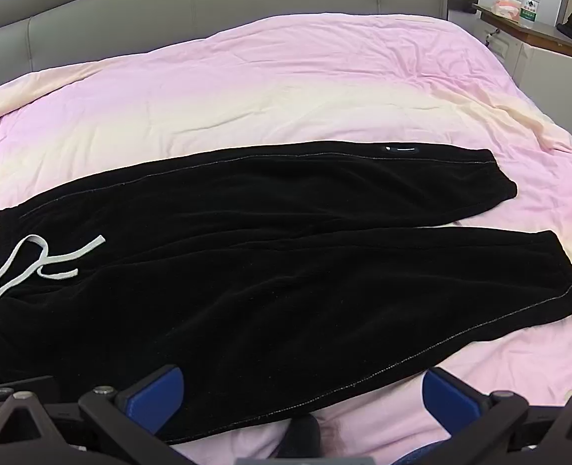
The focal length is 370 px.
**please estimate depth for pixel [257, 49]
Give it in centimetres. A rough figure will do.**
91 cm

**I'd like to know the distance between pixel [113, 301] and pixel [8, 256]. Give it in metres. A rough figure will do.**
0.25 m

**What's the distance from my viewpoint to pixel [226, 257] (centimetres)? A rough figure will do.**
45 cm

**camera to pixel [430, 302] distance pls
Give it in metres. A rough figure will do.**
0.41 m

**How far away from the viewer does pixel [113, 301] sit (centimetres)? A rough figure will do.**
40 cm

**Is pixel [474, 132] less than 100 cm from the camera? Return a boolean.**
true

